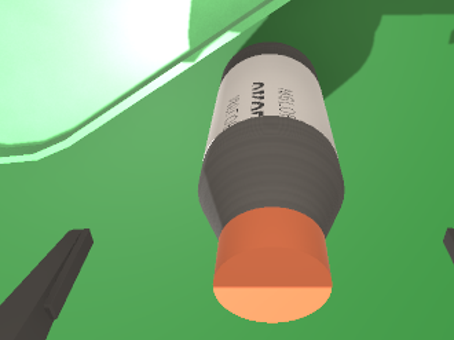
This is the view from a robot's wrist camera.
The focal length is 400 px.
fingertip-to-bottle displacement = 0.1 centimeters right; 2.0 centimeters up; 0.1 centimeters back.
jaw tip to the point at (395, 326) distance = 23.7 centimeters.
jaw alignment to the point at (62, 322) = 15.2 centimeters left; 19.2 centimeters down.
remaining stroke from the jaw tips to the point at (348, 163) = 9.0 centimeters.
side offset from the jaws to the point at (348, 163) = 4.5 centimeters right.
fingertips to the point at (62, 322) along approach axis = 9.1 centimeters.
